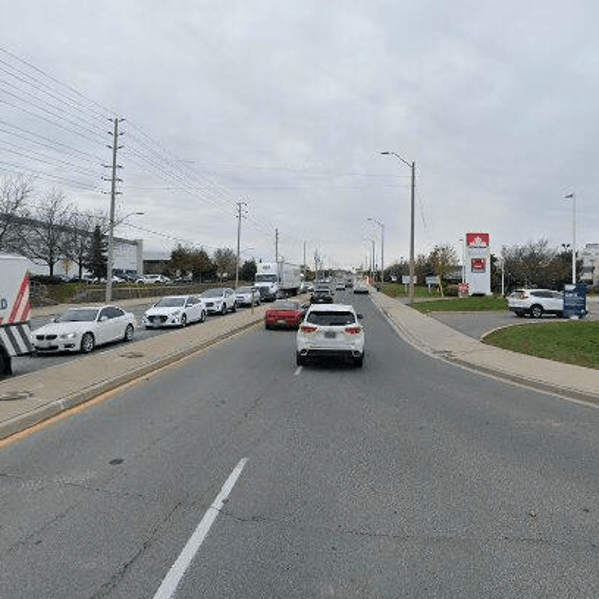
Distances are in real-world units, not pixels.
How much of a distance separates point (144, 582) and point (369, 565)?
1.55 metres

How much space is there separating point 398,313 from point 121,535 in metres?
29.5

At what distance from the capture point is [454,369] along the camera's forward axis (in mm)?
13345

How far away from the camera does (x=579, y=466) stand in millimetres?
6025

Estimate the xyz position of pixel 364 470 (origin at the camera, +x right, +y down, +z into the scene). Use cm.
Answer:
(73, 188, 592)

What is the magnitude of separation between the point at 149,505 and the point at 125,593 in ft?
4.77

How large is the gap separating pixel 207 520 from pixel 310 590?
4.51 ft

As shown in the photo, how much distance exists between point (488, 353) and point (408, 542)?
12.2 m

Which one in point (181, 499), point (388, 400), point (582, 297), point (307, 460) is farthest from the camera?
point (582, 297)

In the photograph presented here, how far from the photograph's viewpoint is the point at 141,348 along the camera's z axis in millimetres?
16403

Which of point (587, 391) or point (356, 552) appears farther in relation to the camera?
point (587, 391)

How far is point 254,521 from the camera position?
15.2 ft

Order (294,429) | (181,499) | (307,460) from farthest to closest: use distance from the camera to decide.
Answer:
(294,429), (307,460), (181,499)

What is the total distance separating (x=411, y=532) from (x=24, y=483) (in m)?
3.89

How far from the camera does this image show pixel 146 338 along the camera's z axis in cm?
2006

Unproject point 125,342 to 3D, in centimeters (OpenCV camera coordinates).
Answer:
(-601, 149, 1899)

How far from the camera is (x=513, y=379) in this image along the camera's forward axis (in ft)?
38.6

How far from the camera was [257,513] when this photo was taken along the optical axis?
15.8 feet

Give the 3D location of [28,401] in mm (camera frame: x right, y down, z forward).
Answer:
(-4332, 1631, 8889)

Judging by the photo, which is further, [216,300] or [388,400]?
[216,300]

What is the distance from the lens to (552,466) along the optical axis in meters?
6.03

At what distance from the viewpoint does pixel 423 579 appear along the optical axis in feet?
12.2

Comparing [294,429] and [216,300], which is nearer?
[294,429]
